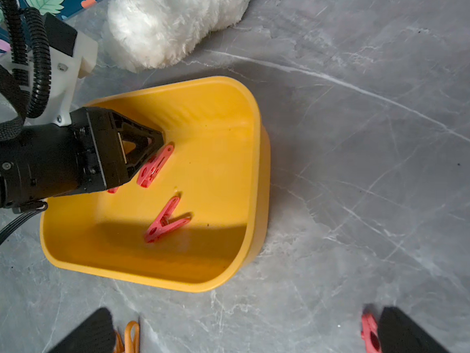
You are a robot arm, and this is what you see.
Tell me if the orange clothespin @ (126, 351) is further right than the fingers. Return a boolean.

False

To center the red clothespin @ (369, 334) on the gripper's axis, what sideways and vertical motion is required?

You'd move 9.4 centimeters right and 9.8 centimeters down.

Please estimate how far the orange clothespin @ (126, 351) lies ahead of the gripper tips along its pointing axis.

Roughly 10.2 centimeters ahead of the tips.

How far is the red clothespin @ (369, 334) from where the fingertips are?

About 15.0 centimeters straight-line.

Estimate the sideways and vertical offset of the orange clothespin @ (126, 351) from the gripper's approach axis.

You'd move 11.1 centimeters left and 18.3 centimeters down.

